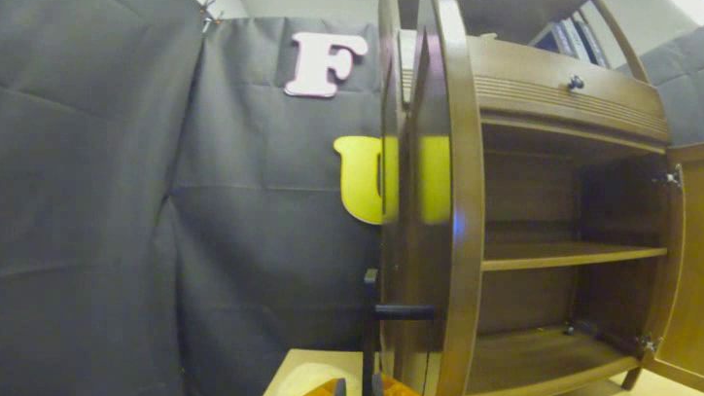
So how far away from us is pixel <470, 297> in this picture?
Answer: It's 12.8 cm away.
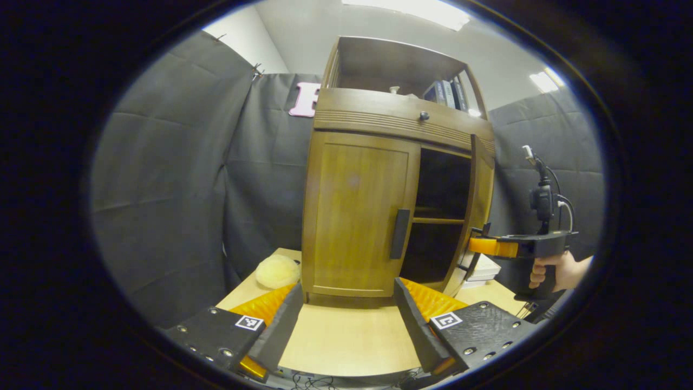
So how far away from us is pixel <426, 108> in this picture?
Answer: It's 35.9 cm away.
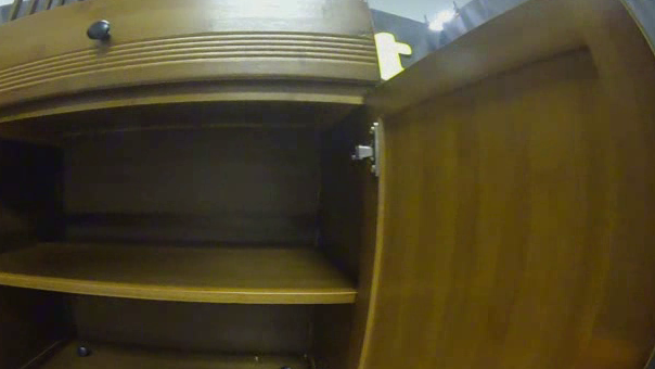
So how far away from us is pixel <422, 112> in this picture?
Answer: It's 24.8 cm away.
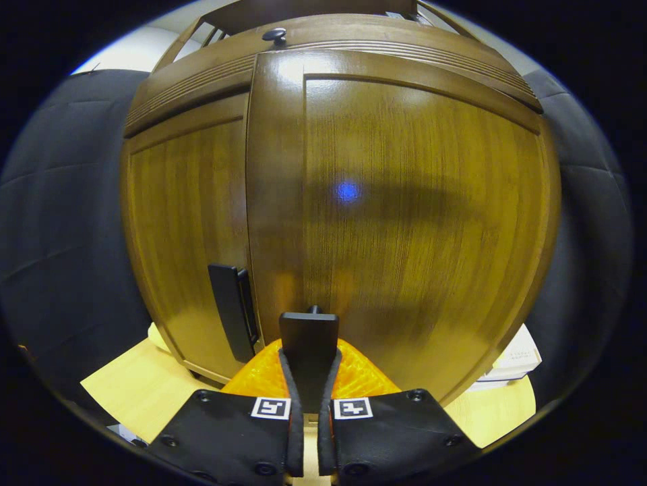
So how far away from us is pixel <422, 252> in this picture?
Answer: It's 13.3 cm away.
